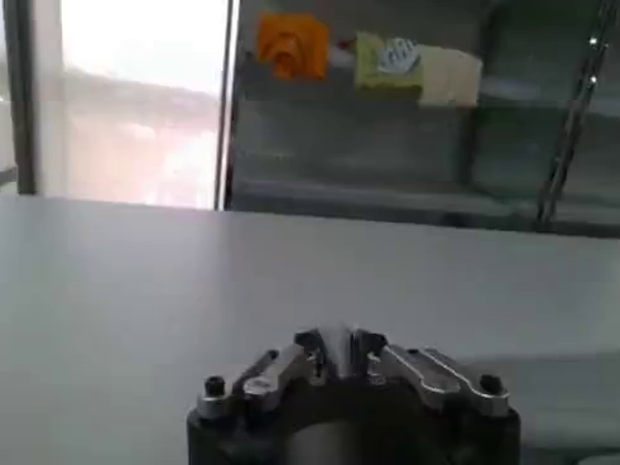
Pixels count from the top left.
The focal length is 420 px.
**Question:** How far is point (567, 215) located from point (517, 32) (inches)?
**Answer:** approximately 25.3 in

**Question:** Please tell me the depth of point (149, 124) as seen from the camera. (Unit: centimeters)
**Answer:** approximately 156.4 cm

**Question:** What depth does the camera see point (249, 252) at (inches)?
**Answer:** approximately 18.2 in

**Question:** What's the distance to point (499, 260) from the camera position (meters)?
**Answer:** approximately 0.559 m

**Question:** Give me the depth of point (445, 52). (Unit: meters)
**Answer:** approximately 1.158 m

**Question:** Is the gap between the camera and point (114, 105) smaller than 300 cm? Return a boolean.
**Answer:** true

